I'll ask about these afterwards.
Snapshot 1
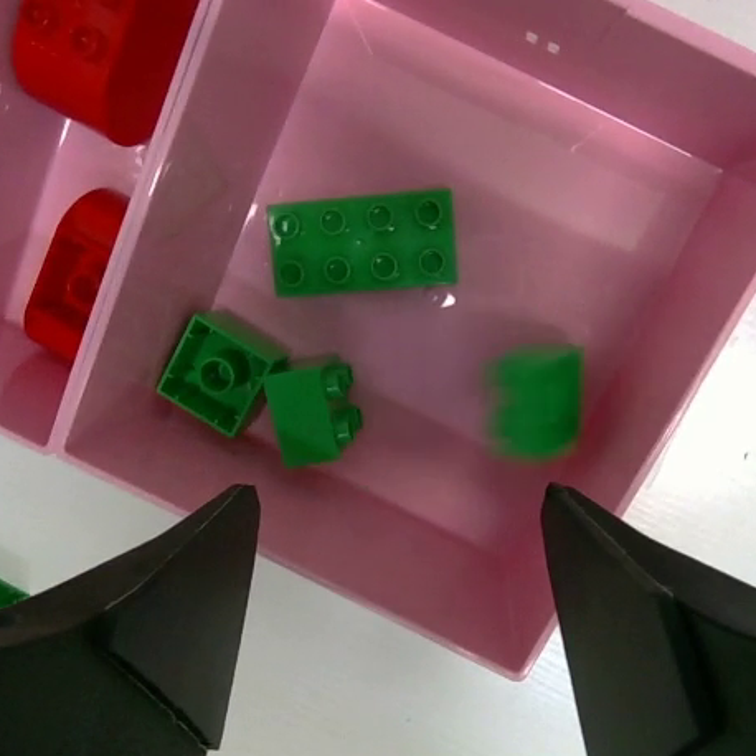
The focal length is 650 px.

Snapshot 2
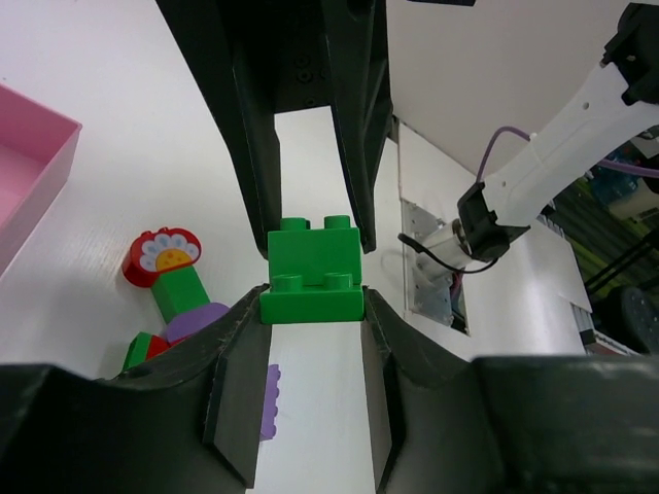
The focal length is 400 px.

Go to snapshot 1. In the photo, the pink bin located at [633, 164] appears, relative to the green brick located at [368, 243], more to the right.
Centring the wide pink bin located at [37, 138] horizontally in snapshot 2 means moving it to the right.
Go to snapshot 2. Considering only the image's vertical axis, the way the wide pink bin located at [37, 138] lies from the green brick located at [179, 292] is up.
